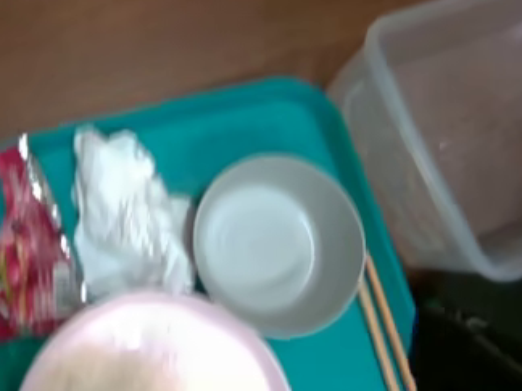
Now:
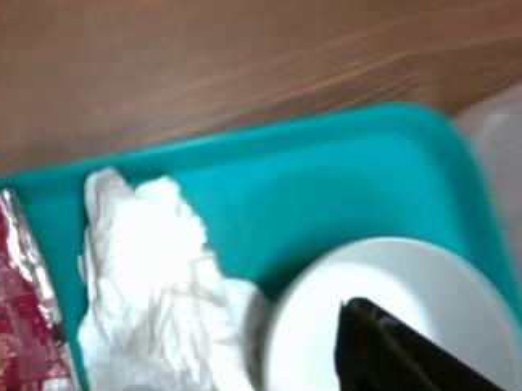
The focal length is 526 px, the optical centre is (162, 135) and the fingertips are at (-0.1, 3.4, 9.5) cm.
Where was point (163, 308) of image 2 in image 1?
[128, 212]
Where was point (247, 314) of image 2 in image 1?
[185, 216]
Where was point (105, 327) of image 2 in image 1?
[91, 230]
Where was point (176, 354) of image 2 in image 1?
[138, 240]
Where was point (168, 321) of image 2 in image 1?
[131, 220]
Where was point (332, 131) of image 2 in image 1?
[239, 98]
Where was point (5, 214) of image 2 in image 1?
[23, 157]
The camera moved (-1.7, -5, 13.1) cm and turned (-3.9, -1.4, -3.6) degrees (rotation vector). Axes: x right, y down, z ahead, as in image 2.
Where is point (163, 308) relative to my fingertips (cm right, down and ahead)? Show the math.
Match in image 1: (128, 212)
Lens distortion: small
Corrected for the turn = (128, 212) rotated by (3.9, 1.4, 3.6) degrees = (137, 174)
Shift in y = 174 - 308 = -134 px
Pixels from centre = 174 - 135 = 39 px
Depth = (focal length · move down - pixels from centre · move ahead) / shift = (526 · (-5) - 39 · 13.1) / (-134) = (-2630 - 510.9) / (-134) = -3140.9 / (-134) = 23.4 cm
Right of the camera = (x - centre x) · depth / focal length = (163 - 162) · 23.4 / 526 = 0.0 cm
Down from the camera = (y - centre y) · depth / focal length = (308 - 135) · 23.4 / 526 = 7.7 cm
From the fingertips = (right, down, depth) - fingertips = (0.0, 7.7, 23.4) - (-0.1, 3.4, 9.5) = (0.1, 4.3, 13.9) cm
Would closing now pinch that exact spot? no
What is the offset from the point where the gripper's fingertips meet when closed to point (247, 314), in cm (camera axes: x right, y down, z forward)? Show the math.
Match in image 1: (185, 216)
Lens distortion: small
Corrected for the turn = (185, 216) rotated by (3.9, 1.4, 3.6) degrees = (194, 181)
Shift in y = 181 - 314 = -133 px
Pixels from centre = 181 - 135 = 46 px
Depth = (focal length · move down - pixels from centre · move ahead) / shift = (526 · (-5) - 46 · 13.1) / (-133) = (-2630 - 602.6) / (-133) = -3232.6 / (-133) = 24.3 cm
Right of the camera = (x - centre x) · depth / focal length = (247 - 162) · 24.3 / 526 = 3.9 cm
Down from the camera = (y - centre y) · depth / focal length = (314 - 135) · 24.3 / 526 = 8.3 cm
From the fingertips = (right, down, depth) - fingertips = (3.9, 8.3, 24.3) - (-0.1, 3.4, 9.5) = (4.0, 4.9, 14.8) cm
Would closing now pinch that exact spot? no
